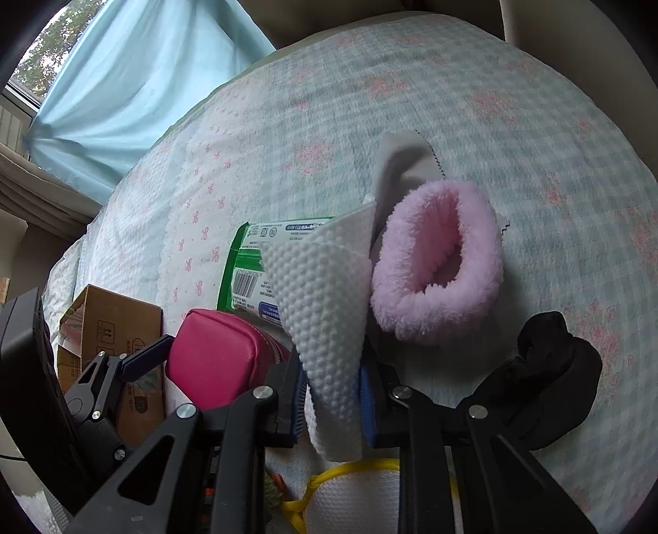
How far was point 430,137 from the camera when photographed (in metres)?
0.153

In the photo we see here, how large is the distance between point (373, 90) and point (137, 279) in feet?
1.296

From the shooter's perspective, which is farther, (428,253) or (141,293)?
(141,293)

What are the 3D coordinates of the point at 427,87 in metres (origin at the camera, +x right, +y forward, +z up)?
(0.090, 0.168, 0.177)

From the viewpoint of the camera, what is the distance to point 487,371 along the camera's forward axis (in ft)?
0.333

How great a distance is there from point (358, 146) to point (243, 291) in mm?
139

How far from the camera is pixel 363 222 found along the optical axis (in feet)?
0.332

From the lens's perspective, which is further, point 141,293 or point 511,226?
point 141,293

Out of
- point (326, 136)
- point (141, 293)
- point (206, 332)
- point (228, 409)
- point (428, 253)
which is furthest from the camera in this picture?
point (141, 293)

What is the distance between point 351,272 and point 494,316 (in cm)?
8.0

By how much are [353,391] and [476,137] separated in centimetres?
17.9

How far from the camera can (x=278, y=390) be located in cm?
8.0

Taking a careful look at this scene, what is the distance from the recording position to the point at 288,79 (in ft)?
0.905

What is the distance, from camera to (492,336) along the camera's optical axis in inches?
4.16

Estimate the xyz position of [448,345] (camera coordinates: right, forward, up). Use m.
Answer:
(0.061, 0.115, -0.033)

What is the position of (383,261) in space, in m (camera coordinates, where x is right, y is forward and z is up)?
(0.021, 0.096, 0.007)

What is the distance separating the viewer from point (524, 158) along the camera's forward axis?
0.381 feet

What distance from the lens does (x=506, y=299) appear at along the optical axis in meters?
0.107

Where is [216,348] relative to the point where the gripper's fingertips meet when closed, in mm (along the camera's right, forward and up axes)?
(-66, 4, -3)

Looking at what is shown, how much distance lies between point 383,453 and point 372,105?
0.855 ft

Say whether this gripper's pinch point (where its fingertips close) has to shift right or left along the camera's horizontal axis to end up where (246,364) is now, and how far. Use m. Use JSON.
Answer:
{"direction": "left", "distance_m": 0.044}

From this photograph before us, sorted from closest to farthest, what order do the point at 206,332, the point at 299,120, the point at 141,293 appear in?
the point at 206,332 < the point at 299,120 < the point at 141,293

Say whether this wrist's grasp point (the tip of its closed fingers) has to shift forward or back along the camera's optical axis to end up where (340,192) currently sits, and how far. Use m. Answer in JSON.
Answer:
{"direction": "forward", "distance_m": 0.042}

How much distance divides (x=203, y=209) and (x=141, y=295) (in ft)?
0.524

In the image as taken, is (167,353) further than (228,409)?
Yes

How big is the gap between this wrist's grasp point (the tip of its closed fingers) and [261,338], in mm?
39

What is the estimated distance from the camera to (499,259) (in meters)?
0.076
